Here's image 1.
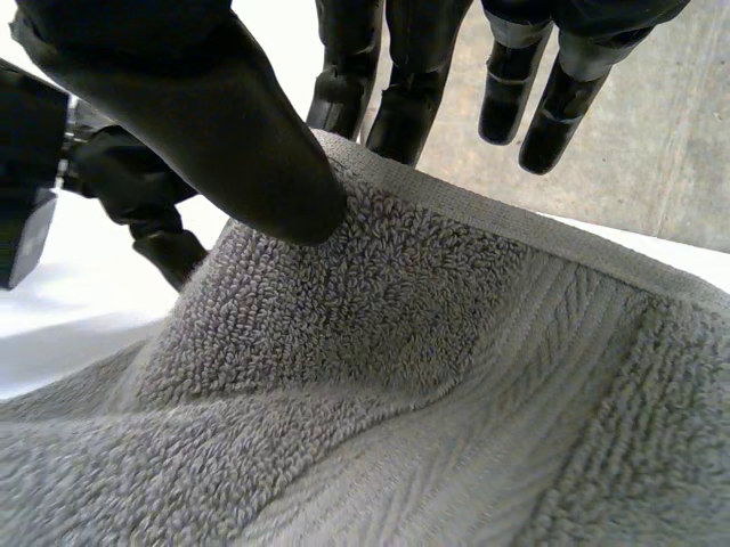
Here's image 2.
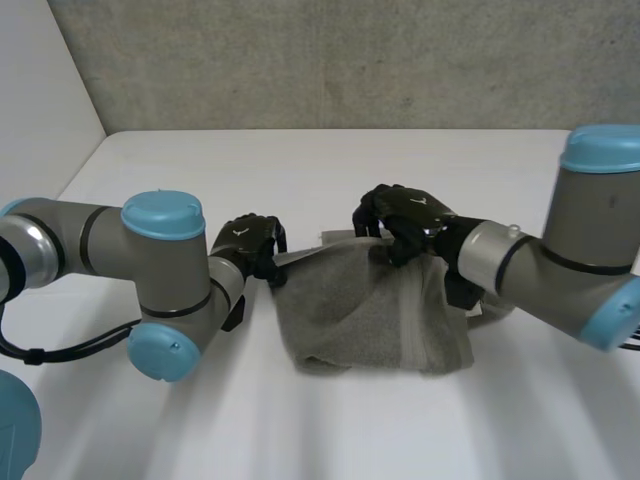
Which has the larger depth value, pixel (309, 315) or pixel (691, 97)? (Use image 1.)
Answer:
pixel (691, 97)
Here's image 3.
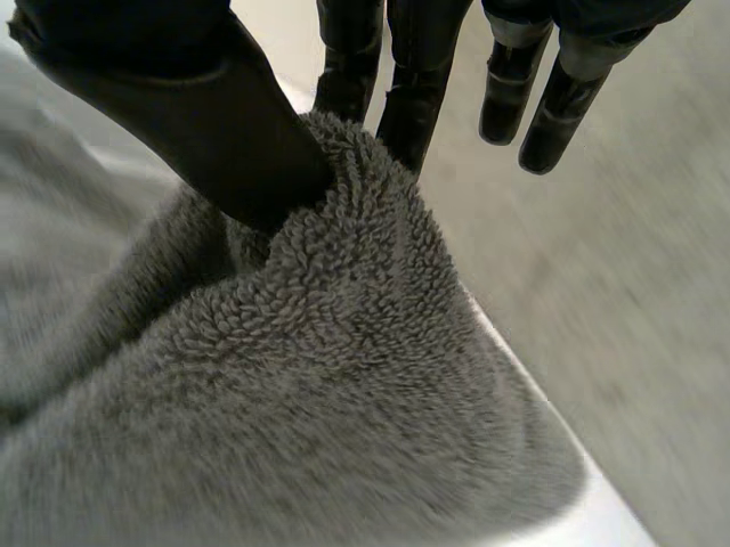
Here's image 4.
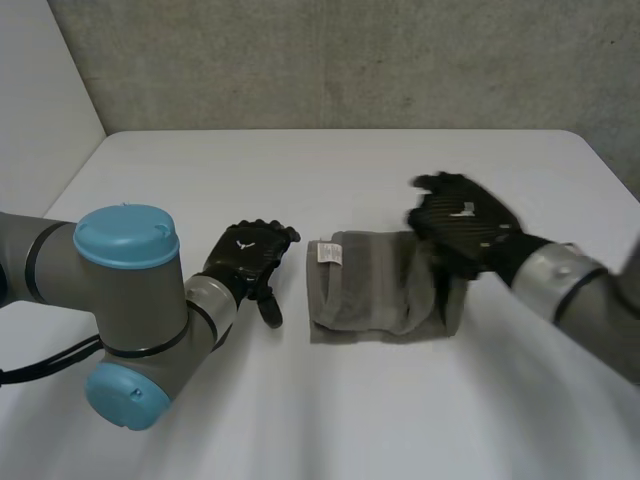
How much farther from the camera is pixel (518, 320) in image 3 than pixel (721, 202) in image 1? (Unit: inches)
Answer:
5.5
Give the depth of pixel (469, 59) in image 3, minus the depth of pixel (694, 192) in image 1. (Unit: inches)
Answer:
9.8
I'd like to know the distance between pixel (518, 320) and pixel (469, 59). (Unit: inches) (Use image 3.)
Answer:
18.1
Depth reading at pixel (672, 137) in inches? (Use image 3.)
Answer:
22.2
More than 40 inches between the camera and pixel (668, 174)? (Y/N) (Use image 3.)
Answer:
N
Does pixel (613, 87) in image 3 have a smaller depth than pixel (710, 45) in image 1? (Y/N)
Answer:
N
